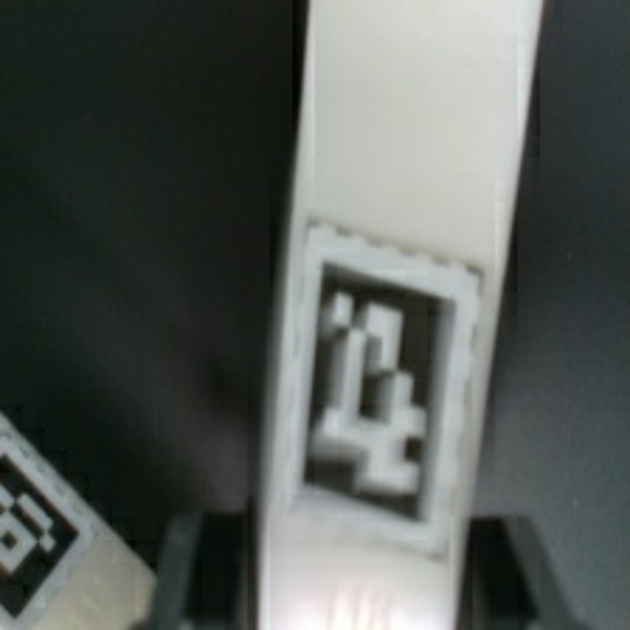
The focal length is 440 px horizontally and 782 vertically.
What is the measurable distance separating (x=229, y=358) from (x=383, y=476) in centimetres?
4.5

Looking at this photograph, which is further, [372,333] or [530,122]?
[530,122]

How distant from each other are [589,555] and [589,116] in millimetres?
51

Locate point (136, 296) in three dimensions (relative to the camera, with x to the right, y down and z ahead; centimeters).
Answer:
(-4.0, -0.2, 9.8)

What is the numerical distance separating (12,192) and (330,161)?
3.17 inches

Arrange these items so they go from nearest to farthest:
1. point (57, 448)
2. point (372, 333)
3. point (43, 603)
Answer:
point (372, 333) → point (43, 603) → point (57, 448)

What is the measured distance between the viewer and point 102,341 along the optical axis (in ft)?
0.33

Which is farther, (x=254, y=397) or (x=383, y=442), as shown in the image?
(x=254, y=397)

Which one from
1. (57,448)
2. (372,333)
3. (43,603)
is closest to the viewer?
(372,333)

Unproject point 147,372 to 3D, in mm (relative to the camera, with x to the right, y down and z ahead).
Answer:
(-38, 8, 99)

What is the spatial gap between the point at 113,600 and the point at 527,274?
92 mm

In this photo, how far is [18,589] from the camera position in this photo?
8.2 centimetres

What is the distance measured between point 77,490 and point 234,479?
3.8 cm

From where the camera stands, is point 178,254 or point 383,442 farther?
point 178,254

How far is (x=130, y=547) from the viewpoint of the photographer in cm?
10.4

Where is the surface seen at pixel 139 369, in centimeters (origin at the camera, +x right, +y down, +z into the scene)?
(-4.0, 0.8, 9.9)

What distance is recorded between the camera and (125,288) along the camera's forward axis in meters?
0.10

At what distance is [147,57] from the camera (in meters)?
0.09

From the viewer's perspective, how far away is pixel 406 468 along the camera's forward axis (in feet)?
0.20

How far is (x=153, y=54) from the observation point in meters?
0.09

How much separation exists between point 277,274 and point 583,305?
6.2 cm

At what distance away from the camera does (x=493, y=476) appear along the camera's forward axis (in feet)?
0.31

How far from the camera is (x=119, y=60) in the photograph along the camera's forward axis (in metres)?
0.09
